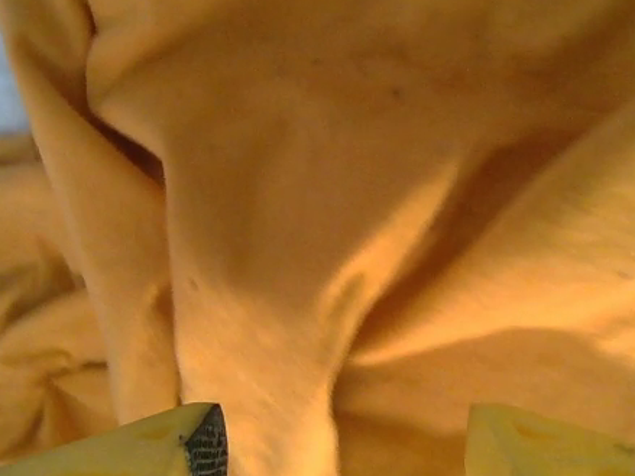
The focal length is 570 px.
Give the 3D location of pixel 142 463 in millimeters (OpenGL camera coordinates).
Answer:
(-22, -28, -72)

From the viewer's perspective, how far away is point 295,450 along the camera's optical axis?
0.493 feet

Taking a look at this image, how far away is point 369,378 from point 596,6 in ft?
0.389

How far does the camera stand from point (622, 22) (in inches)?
4.55

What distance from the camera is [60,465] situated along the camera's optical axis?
0.073 metres

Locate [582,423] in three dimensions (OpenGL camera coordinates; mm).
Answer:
(71, -50, -150)

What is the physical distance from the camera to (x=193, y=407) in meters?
0.090

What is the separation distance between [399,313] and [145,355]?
3.14 inches

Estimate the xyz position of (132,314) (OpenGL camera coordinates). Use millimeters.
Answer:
(-56, -23, -175)

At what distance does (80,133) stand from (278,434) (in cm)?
10.8

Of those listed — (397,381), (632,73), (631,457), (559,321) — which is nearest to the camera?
(631,457)

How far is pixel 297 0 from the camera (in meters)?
0.156

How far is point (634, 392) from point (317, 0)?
0.131 meters

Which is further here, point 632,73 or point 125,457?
point 632,73

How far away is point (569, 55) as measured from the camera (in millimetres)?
124

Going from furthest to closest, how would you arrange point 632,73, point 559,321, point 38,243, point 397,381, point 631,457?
point 38,243, point 397,381, point 559,321, point 632,73, point 631,457

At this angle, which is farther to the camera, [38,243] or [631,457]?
[38,243]

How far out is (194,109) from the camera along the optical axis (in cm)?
15.8

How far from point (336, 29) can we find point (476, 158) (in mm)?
54

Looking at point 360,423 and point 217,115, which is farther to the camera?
point 360,423

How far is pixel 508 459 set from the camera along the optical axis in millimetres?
72

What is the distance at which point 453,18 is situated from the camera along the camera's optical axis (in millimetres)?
135
